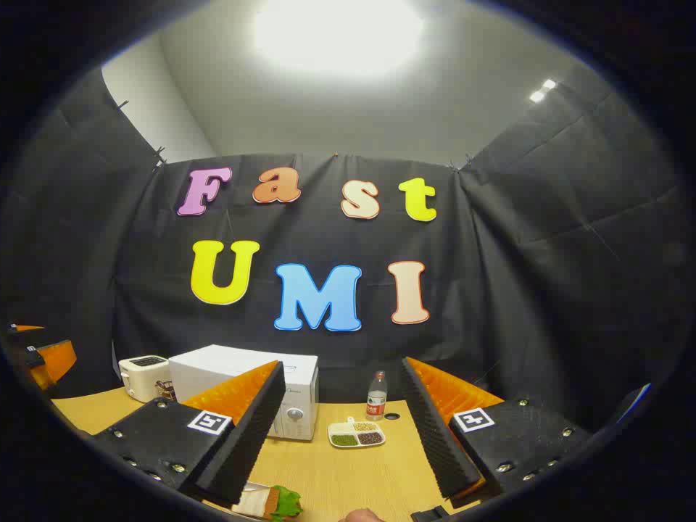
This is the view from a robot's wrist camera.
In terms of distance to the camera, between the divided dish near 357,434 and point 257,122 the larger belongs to point 257,122.
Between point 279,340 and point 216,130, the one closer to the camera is point 279,340.
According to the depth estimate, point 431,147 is 221.9 cm from the camera.
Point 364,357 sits 84.0 cm from the camera.
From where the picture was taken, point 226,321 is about 81.8 cm away.
